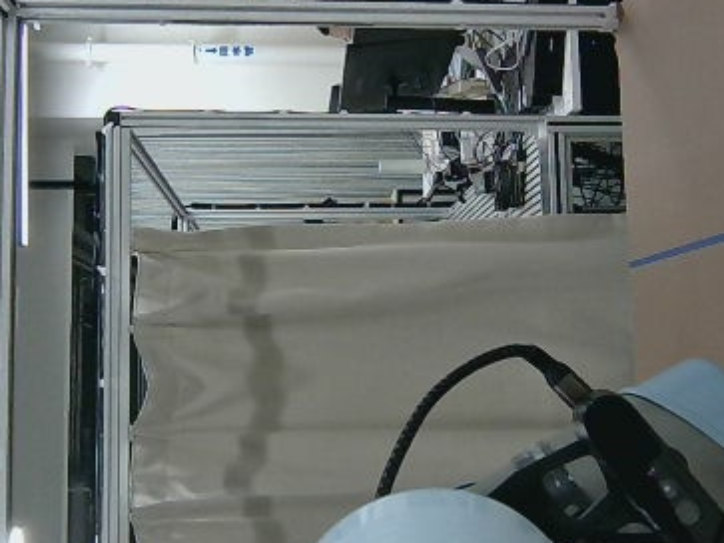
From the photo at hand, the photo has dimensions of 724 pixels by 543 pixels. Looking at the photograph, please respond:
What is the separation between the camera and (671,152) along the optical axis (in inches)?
48.38

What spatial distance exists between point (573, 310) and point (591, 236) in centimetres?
16.5

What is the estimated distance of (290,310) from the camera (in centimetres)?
193.7

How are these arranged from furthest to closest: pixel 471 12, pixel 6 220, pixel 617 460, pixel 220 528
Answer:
pixel 220 528 > pixel 471 12 > pixel 6 220 > pixel 617 460

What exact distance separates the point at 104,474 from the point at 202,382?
264 mm

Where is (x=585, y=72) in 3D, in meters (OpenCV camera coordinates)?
(0.497, -0.441, 2.041)

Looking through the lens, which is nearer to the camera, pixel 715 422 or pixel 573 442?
pixel 573 442

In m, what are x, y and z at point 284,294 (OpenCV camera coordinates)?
(-0.163, 0.048, 1.939)

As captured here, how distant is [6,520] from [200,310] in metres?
0.720

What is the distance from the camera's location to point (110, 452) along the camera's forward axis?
1.878 m

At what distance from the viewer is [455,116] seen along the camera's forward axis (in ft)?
6.898

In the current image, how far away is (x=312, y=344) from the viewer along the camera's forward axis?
193.6 cm

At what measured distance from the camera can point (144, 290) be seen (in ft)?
6.346

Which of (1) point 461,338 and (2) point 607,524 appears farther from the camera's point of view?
(1) point 461,338

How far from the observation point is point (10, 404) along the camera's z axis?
1292 millimetres

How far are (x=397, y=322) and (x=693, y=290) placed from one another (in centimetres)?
86.0

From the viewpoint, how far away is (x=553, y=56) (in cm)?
212.3

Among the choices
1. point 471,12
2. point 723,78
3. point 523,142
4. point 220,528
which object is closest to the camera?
point 723,78

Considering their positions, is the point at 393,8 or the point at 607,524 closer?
the point at 607,524

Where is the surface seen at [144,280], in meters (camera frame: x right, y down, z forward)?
(-0.453, 0.019, 1.937)

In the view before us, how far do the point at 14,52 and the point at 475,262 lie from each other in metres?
1.014

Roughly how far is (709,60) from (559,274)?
0.902m

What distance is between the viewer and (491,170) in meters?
2.446
